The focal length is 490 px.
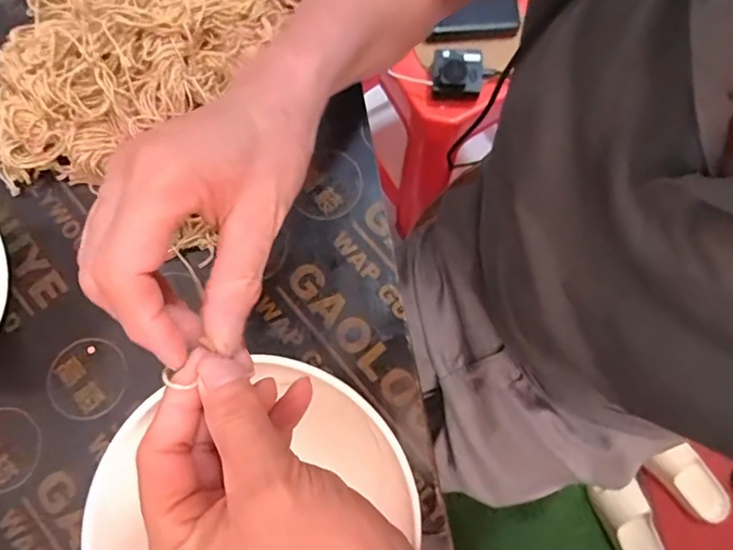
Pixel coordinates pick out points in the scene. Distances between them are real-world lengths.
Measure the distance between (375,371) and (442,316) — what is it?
23.9 centimetres

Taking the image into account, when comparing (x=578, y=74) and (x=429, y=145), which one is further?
(x=429, y=145)

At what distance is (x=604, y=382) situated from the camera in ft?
1.29

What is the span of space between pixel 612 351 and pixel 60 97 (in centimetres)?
46.9

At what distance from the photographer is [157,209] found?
205mm

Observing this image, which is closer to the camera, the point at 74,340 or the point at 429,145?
the point at 74,340

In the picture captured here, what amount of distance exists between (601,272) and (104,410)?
397mm

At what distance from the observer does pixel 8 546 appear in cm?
37.0

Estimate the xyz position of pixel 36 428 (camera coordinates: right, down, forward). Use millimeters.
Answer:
(-259, 121, 389)

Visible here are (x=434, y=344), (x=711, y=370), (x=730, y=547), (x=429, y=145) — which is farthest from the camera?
(x=730, y=547)

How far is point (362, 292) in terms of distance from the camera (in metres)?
0.40

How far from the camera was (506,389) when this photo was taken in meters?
0.56

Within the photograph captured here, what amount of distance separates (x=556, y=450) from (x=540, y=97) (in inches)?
15.78

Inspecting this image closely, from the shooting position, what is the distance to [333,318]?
15.73 inches

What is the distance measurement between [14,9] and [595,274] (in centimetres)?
57.0

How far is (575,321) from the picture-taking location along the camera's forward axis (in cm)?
40.7

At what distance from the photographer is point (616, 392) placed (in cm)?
38.1

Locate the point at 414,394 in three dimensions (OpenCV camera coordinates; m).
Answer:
(0.038, 0.095, 0.388)

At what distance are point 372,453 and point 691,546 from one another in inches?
45.67

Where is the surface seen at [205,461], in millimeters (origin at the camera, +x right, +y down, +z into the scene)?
(-77, 90, 236)

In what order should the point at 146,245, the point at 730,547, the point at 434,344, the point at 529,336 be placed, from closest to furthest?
1. the point at 146,245
2. the point at 529,336
3. the point at 434,344
4. the point at 730,547

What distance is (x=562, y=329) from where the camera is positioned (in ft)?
1.40

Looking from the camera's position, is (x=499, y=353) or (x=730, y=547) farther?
(x=730, y=547)
